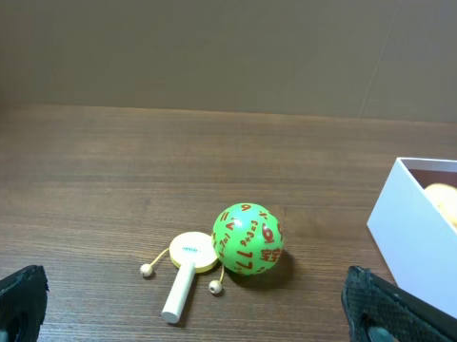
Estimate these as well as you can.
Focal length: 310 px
I need the approach-axis distance from the fingertips to the green ball. (in mm) Number only.
Answer:
143
In the left-right direction, how far is the green ball from the fingers in mm?
Answer:
right: 44
